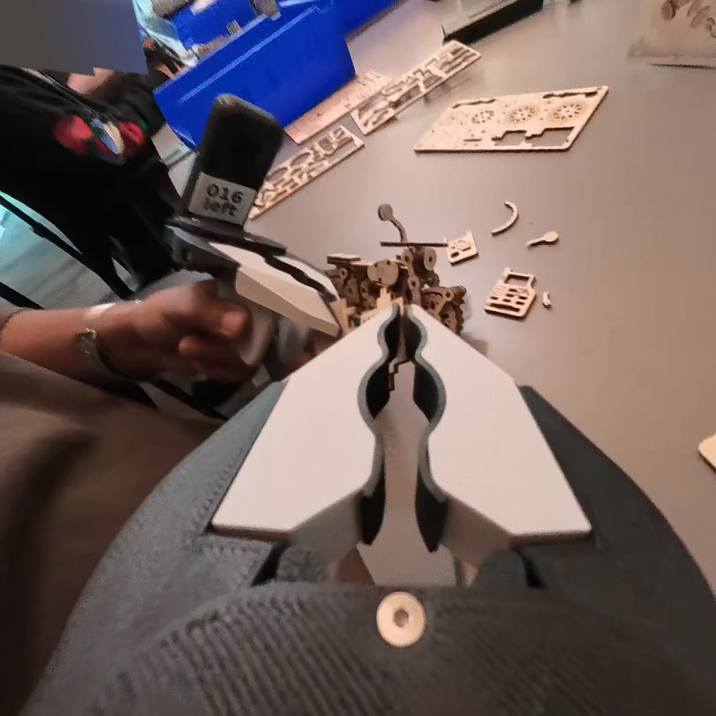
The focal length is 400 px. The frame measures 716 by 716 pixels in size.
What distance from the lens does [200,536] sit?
0.222ft

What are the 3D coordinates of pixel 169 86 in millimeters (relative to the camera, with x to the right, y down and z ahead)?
(-309, -458, 696)

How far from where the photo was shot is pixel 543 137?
0.33 metres

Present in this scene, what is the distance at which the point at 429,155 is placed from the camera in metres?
0.40

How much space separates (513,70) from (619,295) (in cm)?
35.5

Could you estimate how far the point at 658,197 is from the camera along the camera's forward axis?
236 millimetres

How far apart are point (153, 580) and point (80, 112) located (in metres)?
1.20

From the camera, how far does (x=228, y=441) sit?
0.276 feet

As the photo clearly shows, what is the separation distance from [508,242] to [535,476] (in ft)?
0.81

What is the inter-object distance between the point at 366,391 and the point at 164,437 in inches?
9.59

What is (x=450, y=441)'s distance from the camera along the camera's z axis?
0.259ft

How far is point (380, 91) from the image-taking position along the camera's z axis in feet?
1.79

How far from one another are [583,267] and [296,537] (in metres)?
0.24

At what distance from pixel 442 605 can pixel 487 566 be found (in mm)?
10

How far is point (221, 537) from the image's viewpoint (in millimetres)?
68

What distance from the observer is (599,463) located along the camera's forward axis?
71 mm

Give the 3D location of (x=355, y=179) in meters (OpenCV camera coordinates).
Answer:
(0.001, -0.200, 0.438)

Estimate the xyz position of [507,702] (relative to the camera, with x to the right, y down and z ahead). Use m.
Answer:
(0.017, 0.037, 0.043)
